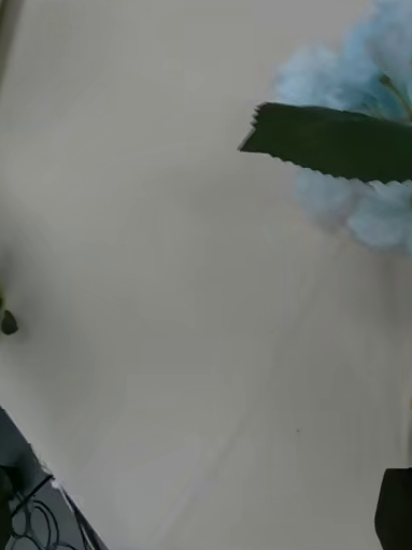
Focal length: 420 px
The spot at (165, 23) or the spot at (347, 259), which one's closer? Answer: The spot at (347, 259).
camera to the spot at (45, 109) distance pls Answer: 46.5 cm.
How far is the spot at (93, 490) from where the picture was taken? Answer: 43.2 cm.
